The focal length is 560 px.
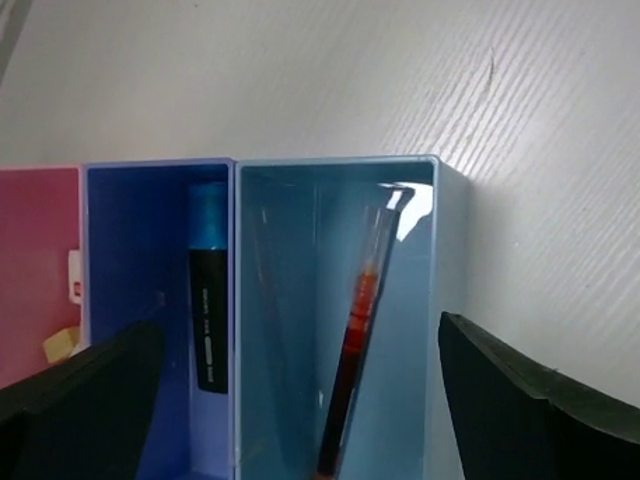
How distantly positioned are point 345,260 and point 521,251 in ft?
0.253

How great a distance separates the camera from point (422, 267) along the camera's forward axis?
0.242 meters

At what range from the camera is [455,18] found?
0.241m

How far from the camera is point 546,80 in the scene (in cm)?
22.7

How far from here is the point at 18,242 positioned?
0.274 meters

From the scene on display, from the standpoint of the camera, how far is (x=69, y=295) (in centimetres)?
30.4

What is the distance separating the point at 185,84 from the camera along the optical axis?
29.7 centimetres

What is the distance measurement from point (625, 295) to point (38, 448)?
0.211 metres

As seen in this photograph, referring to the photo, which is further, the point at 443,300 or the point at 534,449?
the point at 443,300

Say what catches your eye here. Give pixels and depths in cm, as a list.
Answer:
- light blue tray (290, 269): 23.8 cm
- pink tray (17, 240): 27.4 cm
- dark blue tray (135, 269): 25.3 cm

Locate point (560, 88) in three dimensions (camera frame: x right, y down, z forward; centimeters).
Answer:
(9.7, -6.1, 22.5)

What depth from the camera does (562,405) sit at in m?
0.084

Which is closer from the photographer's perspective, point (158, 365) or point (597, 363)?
point (158, 365)

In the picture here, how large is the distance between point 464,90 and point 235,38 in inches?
4.73

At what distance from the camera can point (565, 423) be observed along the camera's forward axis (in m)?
0.076

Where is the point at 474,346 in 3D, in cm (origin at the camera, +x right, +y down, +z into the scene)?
(3.3, 2.3, 11.7)

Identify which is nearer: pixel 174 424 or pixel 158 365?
pixel 158 365

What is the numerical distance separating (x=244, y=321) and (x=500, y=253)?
11.2 cm
